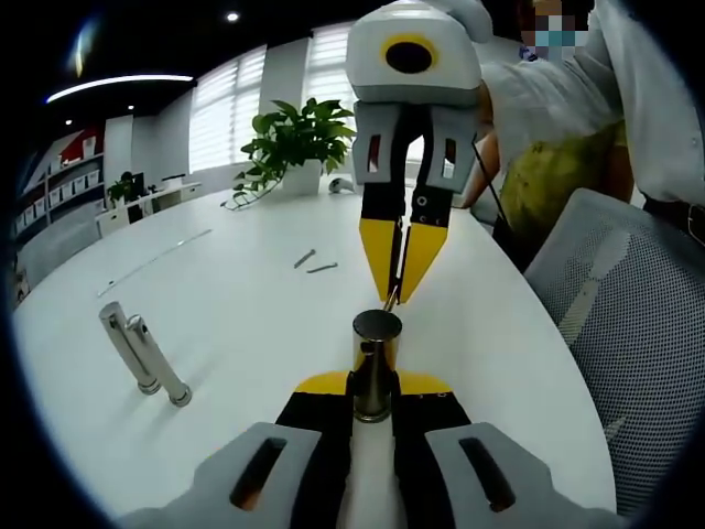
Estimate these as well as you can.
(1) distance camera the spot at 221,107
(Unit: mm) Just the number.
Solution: 2297
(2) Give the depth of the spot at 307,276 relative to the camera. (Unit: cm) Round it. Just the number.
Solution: 25
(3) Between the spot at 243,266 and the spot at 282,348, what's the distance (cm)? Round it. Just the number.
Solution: 16
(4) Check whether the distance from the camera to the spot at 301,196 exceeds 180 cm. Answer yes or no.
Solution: no
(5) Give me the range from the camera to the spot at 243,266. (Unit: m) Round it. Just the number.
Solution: 0.26
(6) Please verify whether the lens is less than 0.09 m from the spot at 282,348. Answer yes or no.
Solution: no
